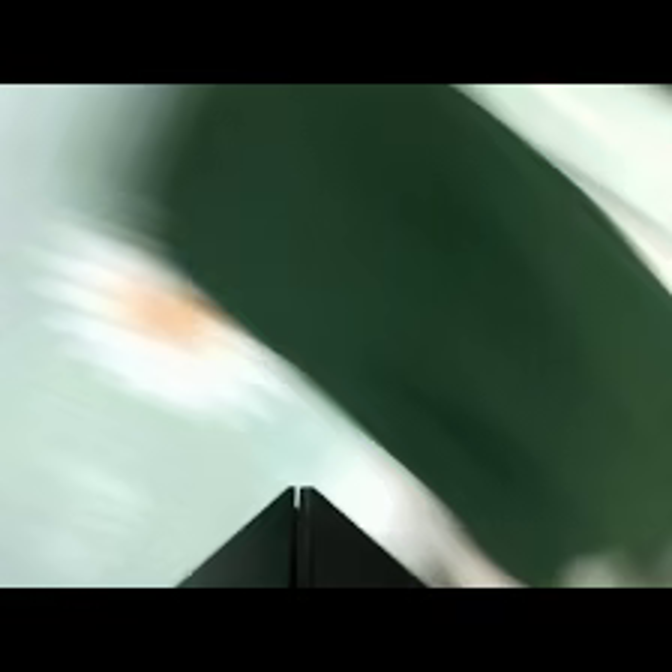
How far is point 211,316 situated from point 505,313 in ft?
0.584

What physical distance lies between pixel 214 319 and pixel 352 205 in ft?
0.368

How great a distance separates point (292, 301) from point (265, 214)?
5.4cm

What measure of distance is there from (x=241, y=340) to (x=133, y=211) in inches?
4.05

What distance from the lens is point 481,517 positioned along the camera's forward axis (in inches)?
16.98

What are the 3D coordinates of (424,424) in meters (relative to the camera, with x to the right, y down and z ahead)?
(0.082, 0.032, 0.427)

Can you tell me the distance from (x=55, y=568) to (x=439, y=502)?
0.297m

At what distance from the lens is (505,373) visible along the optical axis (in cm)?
40.6

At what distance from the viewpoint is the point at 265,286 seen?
0.417 meters

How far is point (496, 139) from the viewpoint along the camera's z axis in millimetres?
373

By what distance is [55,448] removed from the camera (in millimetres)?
487

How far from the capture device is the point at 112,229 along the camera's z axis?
0.425m

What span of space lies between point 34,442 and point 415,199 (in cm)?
30.9

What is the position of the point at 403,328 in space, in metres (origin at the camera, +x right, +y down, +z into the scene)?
(0.067, -0.027, 0.411)

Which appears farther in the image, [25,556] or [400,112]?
[25,556]

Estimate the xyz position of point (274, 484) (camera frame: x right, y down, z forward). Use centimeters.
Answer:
(-1.2, 7.6, 47.0)

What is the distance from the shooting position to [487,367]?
0.407m

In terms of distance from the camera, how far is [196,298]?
43.2 cm

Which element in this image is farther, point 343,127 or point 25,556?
point 25,556

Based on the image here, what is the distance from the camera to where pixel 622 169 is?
0.376 m
